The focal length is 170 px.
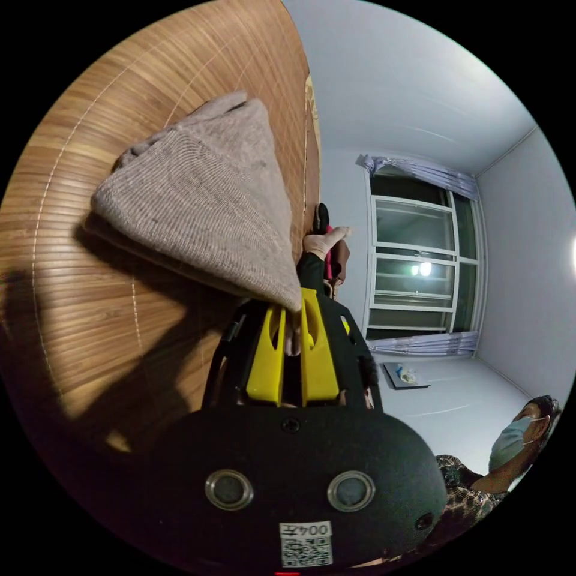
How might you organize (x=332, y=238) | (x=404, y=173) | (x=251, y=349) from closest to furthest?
(x=251, y=349)
(x=332, y=238)
(x=404, y=173)

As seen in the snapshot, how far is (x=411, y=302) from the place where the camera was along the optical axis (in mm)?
2277

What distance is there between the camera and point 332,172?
2.30m

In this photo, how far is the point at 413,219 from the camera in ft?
7.04

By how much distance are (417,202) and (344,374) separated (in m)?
3.23

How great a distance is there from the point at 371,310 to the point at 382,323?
0.928ft

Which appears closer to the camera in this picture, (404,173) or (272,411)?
(272,411)

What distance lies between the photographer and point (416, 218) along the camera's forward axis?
6.984 ft

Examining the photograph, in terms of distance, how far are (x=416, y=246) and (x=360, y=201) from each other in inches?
44.30

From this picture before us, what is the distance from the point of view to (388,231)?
2.28 m

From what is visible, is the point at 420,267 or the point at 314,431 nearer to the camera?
the point at 314,431

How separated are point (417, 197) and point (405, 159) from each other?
727 millimetres

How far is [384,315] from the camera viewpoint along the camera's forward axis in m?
2.39

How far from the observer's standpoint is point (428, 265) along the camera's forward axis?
7.082 ft

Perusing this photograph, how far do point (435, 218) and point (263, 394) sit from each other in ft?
10.95

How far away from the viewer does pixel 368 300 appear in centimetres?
237.0

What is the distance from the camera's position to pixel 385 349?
2119 millimetres

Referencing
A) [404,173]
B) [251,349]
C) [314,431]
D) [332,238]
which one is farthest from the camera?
[404,173]

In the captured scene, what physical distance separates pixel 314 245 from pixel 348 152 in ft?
8.94

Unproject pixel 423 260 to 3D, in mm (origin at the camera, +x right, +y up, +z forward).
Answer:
(2093, 534, 2171)

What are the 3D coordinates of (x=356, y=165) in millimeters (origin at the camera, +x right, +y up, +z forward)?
(1065, 2097, 2192)

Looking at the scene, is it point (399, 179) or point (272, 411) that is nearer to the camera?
point (272, 411)

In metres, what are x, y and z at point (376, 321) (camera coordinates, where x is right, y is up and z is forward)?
(1.321, -0.436, 2.429)
